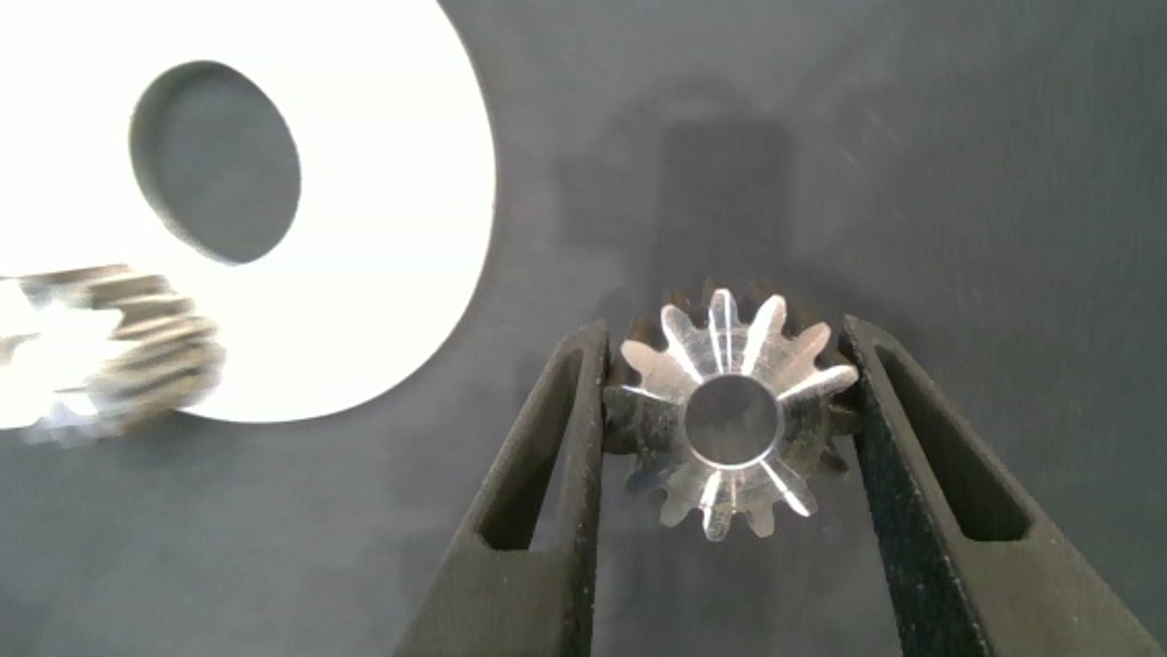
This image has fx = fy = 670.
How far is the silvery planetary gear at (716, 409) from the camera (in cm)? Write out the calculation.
Actual span ≈ 3.2 cm
Edges: (634, 384), (828, 443)
Span in the image = √((828 − 634)² + (443 − 384)²) = 203 px
Distance from the camera = focal length × actual span / span in the image = 670 × 3.2 / 203 = 10.6 cm
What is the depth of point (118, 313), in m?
0.160
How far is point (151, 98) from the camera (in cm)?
17.0
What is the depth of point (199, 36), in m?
0.163
